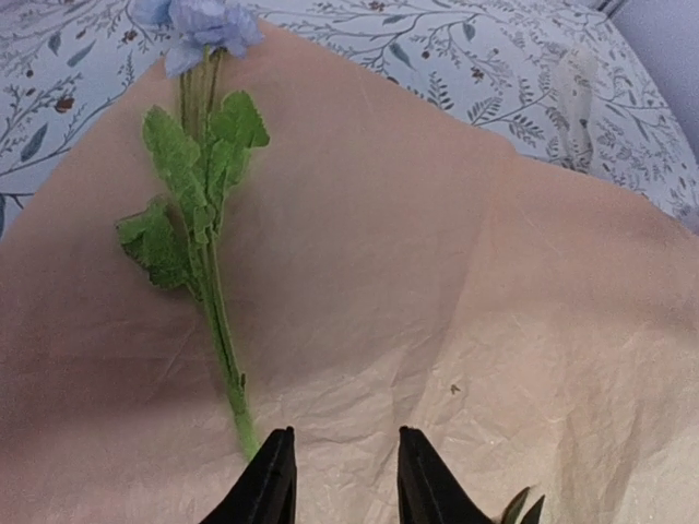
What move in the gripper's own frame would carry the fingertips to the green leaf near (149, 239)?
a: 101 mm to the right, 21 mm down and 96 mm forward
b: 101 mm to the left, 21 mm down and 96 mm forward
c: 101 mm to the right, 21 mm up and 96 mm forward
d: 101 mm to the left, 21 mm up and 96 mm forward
d
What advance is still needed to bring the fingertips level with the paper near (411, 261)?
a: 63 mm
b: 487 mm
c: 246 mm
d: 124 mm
d
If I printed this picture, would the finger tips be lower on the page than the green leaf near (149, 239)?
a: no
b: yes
b
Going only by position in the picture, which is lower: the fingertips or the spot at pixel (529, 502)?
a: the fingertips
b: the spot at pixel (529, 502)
b
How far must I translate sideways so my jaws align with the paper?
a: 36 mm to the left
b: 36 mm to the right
b
